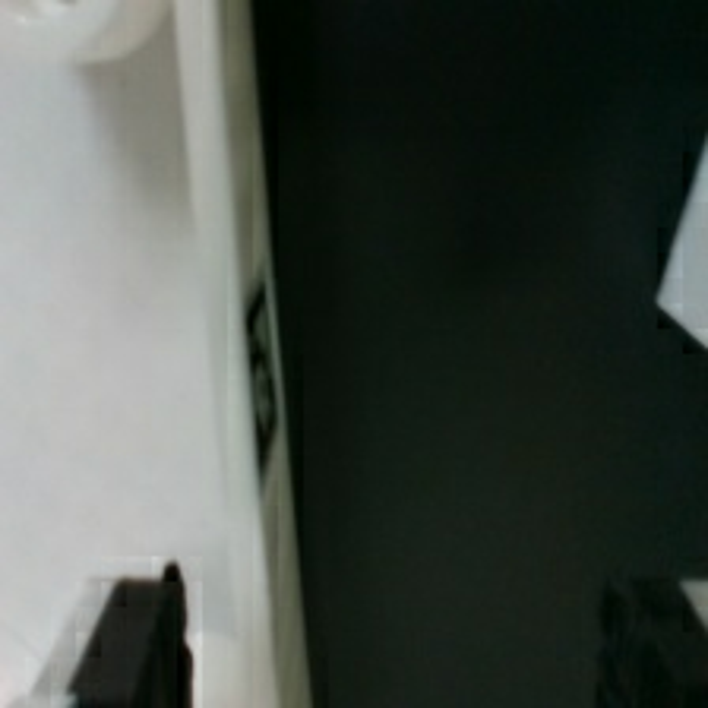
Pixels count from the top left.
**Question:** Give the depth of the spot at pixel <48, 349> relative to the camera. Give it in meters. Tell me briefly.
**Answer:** The spot at pixel <48, 349> lies at roughly 0.118 m from the camera.

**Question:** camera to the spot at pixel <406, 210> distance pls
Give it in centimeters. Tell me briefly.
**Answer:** The camera sees the spot at pixel <406, 210> at a depth of 11.6 cm.

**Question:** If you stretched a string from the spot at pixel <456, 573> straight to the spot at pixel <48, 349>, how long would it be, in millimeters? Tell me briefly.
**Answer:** Straight-line distance, the spot at pixel <456, 573> to the spot at pixel <48, 349>: 107 mm.

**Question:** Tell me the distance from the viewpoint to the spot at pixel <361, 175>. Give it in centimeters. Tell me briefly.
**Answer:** The camera sees the spot at pixel <361, 175> at a depth of 11.4 cm.

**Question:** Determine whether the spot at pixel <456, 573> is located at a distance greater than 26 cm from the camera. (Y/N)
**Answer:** N

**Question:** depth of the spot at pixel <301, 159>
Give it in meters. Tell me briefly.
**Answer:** The spot at pixel <301, 159> is at a depth of 0.113 m.

